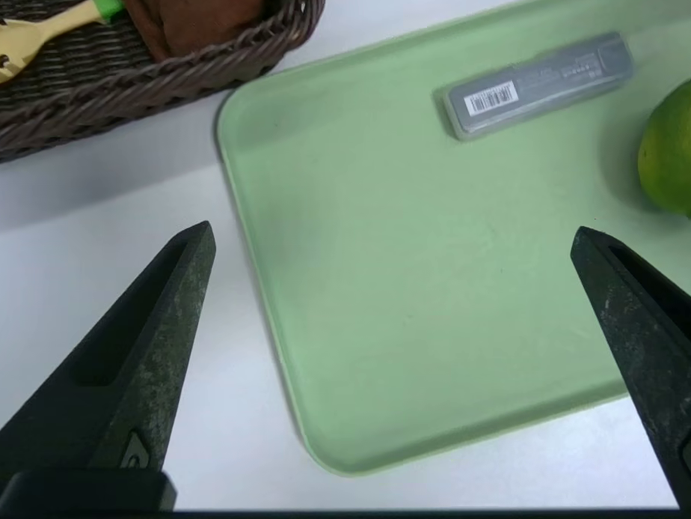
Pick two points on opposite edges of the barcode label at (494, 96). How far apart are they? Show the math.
Physical size ≈ 3.4 cm
Edge pixels: (466, 107), (515, 90)
Size in pixels = sqrt((515 - 466)^2 + (107 - 90)^2) = 52 px
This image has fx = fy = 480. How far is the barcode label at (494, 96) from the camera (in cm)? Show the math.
Depth = focal length * physical size / size in pixels = 480 * 3.4 / 52 = 31.4 cm
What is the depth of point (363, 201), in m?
0.329
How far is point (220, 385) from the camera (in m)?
0.322
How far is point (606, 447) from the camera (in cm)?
31.0
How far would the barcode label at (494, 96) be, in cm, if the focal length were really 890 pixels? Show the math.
Depth = focal length * physical size / size in pixels = 890 * 3.4 / 52 = 58.2 cm
